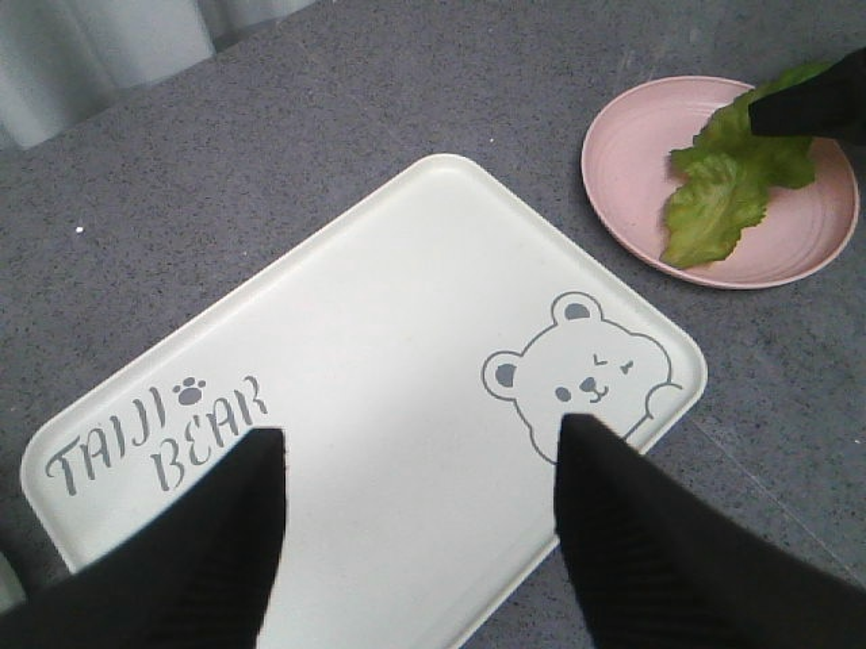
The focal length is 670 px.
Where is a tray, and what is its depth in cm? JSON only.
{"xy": [420, 345], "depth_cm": 44.8}
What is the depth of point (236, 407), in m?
0.430
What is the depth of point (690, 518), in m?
0.084
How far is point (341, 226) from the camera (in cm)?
49.3
